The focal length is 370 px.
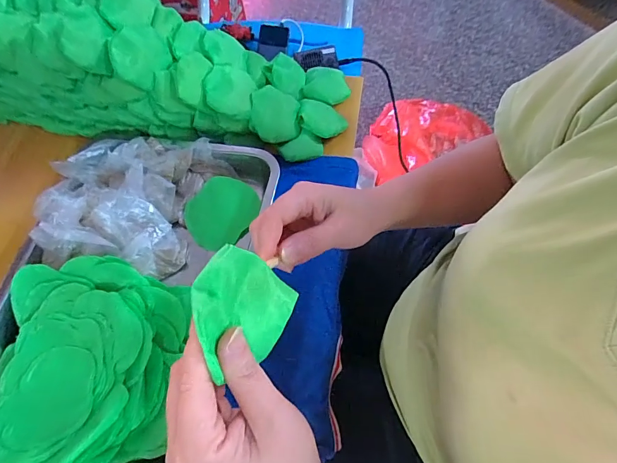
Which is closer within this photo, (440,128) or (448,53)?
(440,128)

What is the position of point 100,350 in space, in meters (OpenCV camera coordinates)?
(-0.201, 0.115, 0.359)

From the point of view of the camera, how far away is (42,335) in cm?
37.5

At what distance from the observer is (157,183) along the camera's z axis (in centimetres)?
43.3

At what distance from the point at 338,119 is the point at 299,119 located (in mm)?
61

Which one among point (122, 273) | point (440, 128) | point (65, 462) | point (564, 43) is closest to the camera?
point (65, 462)

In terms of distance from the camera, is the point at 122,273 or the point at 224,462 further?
the point at 122,273

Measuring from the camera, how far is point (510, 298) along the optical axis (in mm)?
248

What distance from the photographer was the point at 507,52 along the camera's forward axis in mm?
1801

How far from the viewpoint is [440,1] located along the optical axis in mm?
2065

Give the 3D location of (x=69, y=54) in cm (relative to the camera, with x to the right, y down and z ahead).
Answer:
(-27.1, -20.2, 42.2)

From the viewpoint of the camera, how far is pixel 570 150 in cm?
25.4

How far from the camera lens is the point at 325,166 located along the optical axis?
0.498 meters

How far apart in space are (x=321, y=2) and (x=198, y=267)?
6.061 feet

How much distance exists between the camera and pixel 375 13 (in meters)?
1.795

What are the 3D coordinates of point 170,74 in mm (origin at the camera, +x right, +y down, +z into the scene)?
(-169, -192, 455)

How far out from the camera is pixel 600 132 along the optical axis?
231 millimetres

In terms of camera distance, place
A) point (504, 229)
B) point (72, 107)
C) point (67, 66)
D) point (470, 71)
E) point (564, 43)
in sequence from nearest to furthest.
1. point (504, 229)
2. point (67, 66)
3. point (72, 107)
4. point (470, 71)
5. point (564, 43)

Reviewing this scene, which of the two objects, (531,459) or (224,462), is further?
(531,459)

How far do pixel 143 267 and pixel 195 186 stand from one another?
0.397ft

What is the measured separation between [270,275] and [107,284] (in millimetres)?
257

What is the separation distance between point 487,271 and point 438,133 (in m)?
0.976

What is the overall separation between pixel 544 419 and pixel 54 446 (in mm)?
371
